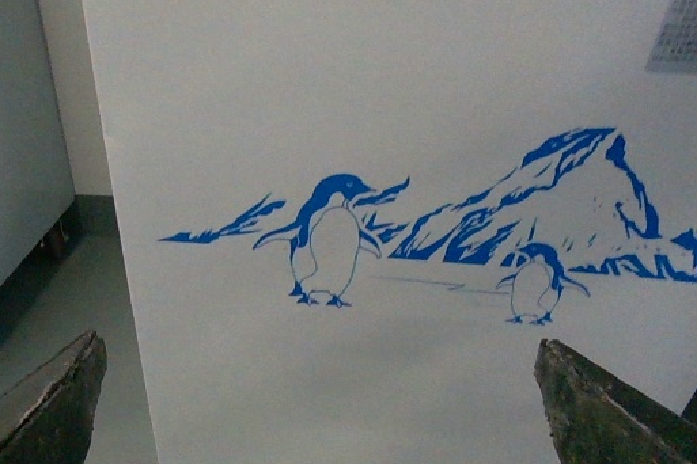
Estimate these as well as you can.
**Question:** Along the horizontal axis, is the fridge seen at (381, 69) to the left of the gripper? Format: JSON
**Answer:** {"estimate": false}

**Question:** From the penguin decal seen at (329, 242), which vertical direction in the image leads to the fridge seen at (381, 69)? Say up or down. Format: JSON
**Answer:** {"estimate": "up"}

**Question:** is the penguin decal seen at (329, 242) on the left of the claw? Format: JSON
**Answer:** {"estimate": false}

